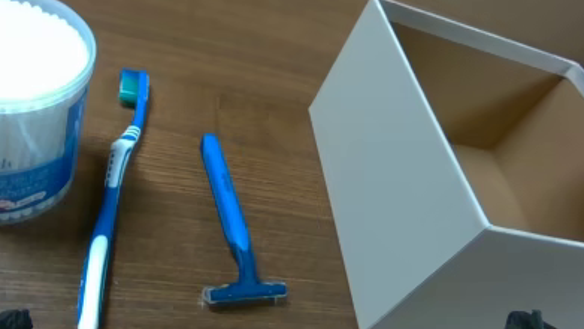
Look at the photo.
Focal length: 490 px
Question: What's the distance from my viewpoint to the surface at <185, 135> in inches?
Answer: 12.2 inches

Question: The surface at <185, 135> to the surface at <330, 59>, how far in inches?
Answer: 7.4 inches

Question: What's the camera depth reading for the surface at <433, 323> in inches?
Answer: 10.2 inches

